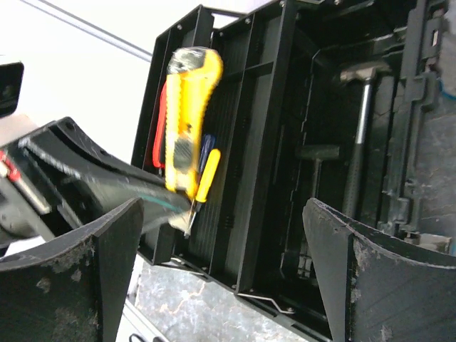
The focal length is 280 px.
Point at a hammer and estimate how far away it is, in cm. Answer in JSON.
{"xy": [318, 153], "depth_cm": 41.8}
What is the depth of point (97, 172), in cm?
20.4
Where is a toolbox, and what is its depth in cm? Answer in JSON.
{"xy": [279, 101], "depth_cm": 34.8}
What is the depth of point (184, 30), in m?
0.457
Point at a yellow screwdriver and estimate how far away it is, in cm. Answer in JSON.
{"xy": [214, 160], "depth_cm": 41.7}
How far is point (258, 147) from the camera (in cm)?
33.5
